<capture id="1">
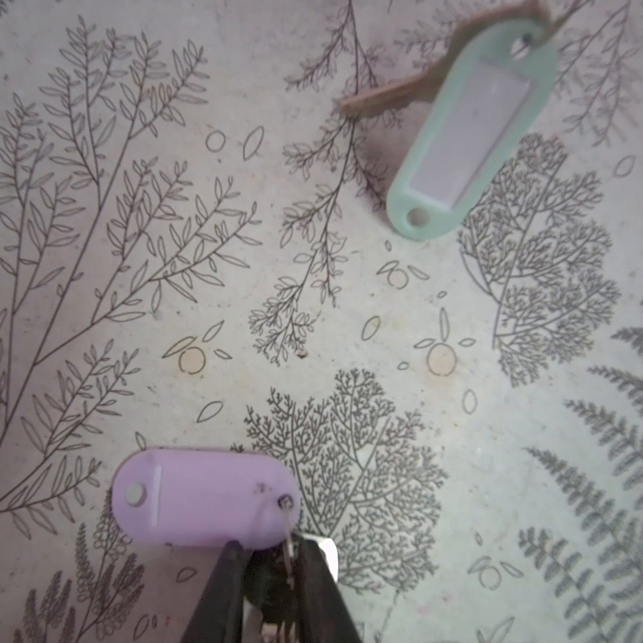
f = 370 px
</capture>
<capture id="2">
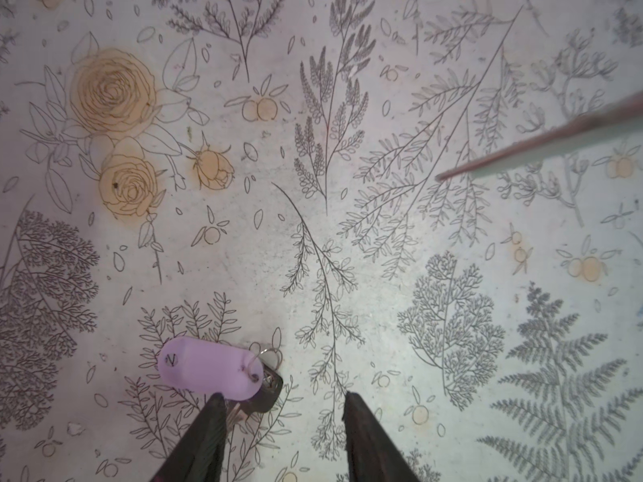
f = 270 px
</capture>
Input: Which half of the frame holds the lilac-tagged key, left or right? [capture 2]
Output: left
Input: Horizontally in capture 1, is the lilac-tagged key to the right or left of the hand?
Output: left
